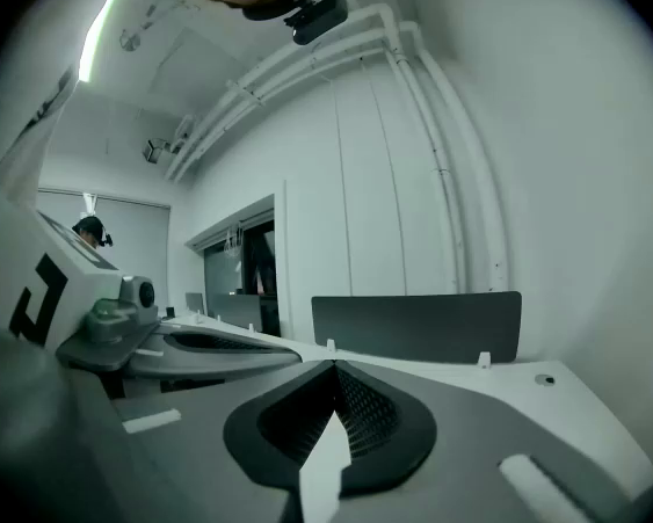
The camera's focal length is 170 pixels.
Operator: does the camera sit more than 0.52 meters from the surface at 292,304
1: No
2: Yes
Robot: 2: Yes
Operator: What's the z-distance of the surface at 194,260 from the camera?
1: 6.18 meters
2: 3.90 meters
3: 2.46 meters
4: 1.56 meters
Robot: 3: 2.46 meters
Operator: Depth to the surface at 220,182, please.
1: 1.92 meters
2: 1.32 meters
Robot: 1: 1.92 meters
